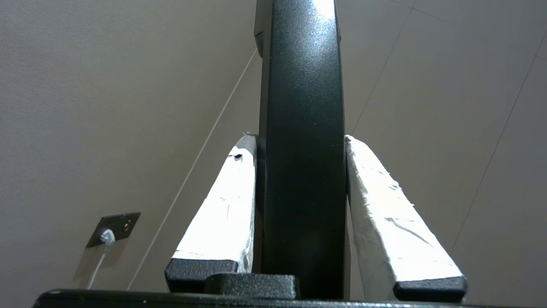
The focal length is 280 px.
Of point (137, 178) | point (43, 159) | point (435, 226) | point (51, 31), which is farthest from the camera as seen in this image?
point (435, 226)

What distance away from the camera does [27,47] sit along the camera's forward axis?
1.270 ft

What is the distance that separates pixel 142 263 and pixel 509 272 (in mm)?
1309

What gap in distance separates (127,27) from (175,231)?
2.566ft

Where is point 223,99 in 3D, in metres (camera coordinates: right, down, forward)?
(-0.200, -0.222, 1.082)

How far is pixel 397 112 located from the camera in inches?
40.26

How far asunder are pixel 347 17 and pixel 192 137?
736 mm

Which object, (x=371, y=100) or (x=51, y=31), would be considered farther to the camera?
(x=371, y=100)

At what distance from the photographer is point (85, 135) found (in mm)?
549

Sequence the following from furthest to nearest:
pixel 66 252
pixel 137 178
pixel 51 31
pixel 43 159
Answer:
pixel 137 178 → pixel 66 252 → pixel 43 159 → pixel 51 31

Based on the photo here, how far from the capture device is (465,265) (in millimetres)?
951

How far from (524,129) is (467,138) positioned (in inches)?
7.62

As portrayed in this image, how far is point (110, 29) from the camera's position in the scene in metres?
0.491

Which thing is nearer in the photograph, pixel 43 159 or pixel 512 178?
pixel 43 159

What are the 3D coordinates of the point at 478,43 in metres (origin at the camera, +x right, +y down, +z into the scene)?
(0.737, -0.413, 1.018)

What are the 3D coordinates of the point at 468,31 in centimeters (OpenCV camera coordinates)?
(70.4, -46.1, 102.4)

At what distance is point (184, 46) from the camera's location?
0.706 meters

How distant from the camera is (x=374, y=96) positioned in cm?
103.5

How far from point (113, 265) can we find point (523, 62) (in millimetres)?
1550

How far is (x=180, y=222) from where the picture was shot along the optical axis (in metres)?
1.088

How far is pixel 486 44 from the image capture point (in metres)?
1.016

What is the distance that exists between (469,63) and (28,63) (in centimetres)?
123.9
